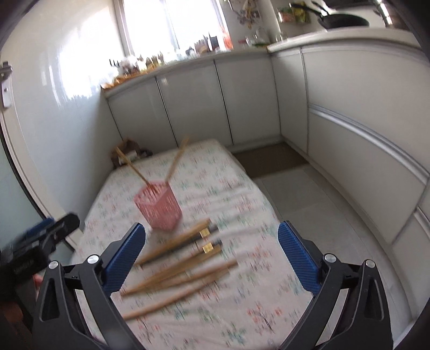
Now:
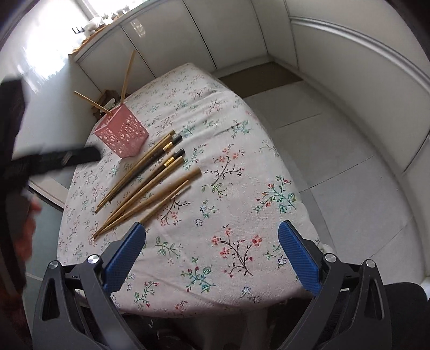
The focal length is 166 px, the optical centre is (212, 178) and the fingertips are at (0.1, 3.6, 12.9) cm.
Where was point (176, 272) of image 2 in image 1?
[217, 333]
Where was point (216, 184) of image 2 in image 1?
[250, 274]
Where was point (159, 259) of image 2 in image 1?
[201, 324]
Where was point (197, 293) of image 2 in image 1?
[235, 346]
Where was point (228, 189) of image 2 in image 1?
[259, 279]
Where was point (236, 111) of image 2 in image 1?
[265, 214]
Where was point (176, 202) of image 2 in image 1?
[217, 283]
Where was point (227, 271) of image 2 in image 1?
[258, 331]
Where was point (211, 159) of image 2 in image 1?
[246, 254]
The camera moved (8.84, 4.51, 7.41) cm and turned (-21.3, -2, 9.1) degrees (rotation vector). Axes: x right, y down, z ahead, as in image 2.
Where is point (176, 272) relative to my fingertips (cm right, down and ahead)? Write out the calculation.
Match in image 1: (217, 333)
Lens distortion: too large to triangulate
Estimated depth: about 16.8 cm
Right of the camera: about -4.1 cm
Down from the camera: about 11.0 cm
From the fingertips = (right, down, depth) - fingertips = (-4.1, 11.0, 16.8) - (0.1, 3.6, 12.9) = (-4.2, 7.4, 3.9) cm
Would the fingertips close on that exact spot? no
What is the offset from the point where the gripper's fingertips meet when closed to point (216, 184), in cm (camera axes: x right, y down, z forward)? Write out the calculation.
Match in image 1: (250, 274)
Lens distortion: too large to triangulate
Estimated depth: about 21.4 cm
Right of the camera = (x - centre x) * depth / focal length = (216 - 212) * 21.4 / 166 = 0.5 cm
Down from the camera = (y - centre y) * depth / focal length = (184 - 178) * 21.4 / 166 = 0.8 cm
From the fingertips = (right, down, depth) - fingertips = (0.5, 0.8, 21.4) - (0.1, 3.6, 12.9) = (0.4, -2.8, 8.5) cm
Would the fingertips close on that exact spot? no
